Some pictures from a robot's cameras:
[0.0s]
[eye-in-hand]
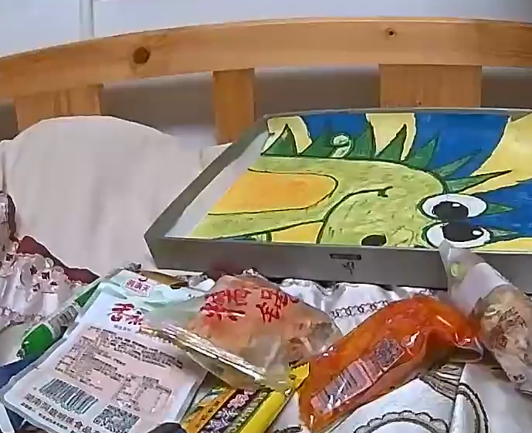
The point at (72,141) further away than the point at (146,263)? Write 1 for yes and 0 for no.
1
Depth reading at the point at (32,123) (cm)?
68.8
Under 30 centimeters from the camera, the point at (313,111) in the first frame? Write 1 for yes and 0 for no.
0
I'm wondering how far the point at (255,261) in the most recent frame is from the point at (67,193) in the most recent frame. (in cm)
25.4
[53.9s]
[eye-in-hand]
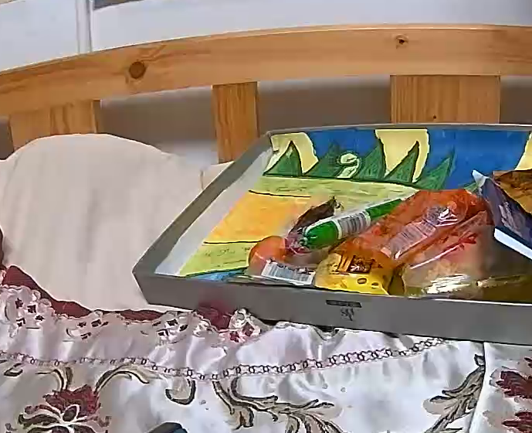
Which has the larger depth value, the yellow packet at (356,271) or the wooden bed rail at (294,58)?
wooden bed rail
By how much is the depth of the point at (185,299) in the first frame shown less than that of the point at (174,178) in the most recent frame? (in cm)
23.8
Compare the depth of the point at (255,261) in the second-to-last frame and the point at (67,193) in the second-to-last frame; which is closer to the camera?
point at (255,261) in the second-to-last frame
